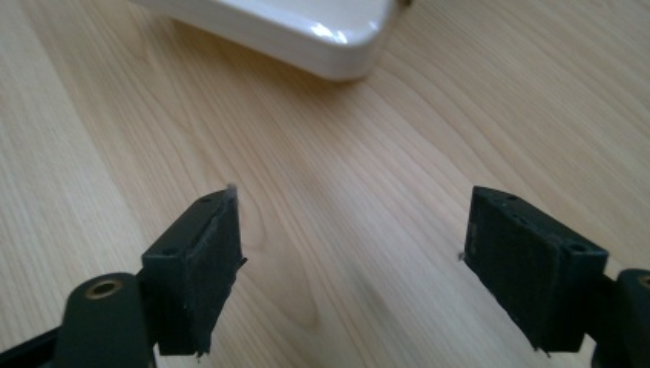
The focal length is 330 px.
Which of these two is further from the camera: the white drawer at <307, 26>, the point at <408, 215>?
The point at <408, 215>.
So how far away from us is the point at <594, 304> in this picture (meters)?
Roughly 0.06 meters.
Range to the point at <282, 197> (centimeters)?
Roughly 15 centimeters.
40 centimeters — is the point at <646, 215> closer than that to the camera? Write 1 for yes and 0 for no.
1
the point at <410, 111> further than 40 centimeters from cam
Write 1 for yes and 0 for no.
0
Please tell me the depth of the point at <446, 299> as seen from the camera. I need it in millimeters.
Roughly 143 millimeters.
